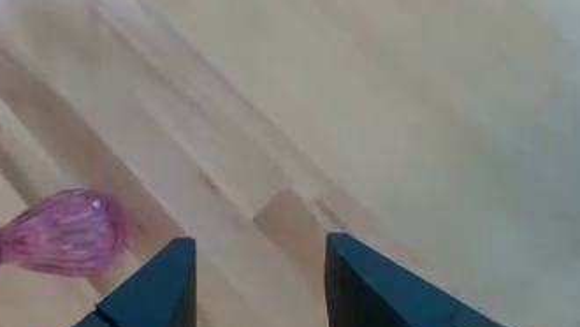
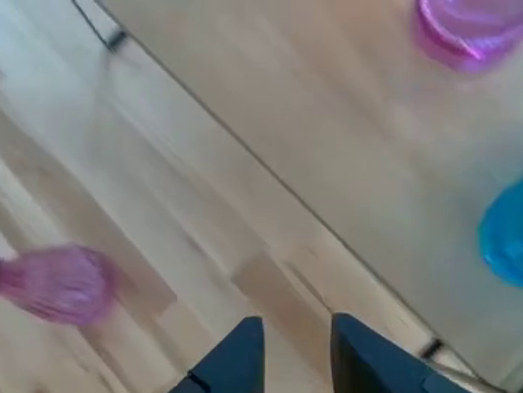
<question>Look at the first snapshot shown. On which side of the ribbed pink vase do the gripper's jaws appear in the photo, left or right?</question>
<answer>Right</answer>
